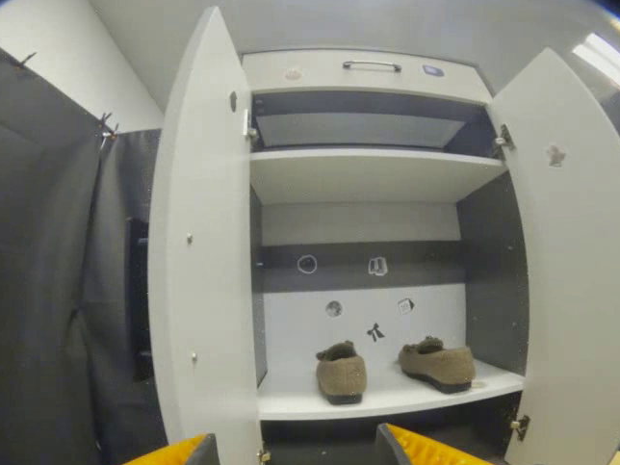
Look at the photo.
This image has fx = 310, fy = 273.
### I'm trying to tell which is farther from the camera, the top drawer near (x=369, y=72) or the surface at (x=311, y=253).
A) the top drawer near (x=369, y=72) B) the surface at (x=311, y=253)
B)

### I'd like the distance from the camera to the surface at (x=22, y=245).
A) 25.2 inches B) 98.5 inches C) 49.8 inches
A)

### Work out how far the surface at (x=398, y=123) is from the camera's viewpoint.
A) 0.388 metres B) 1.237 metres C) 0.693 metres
C)

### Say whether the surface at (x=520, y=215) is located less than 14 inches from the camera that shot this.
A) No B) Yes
A)

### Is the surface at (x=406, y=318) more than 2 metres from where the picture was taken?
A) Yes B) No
B)

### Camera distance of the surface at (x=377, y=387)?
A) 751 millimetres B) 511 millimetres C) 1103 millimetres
B)

